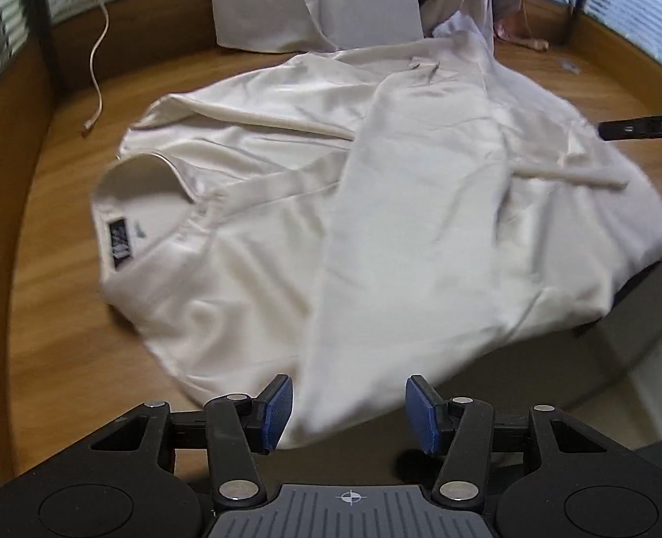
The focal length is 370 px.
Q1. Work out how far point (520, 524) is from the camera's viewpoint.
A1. approximately 4.7cm

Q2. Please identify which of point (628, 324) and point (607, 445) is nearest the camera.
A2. point (607, 445)

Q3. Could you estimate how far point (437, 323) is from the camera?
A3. approximately 24.1cm

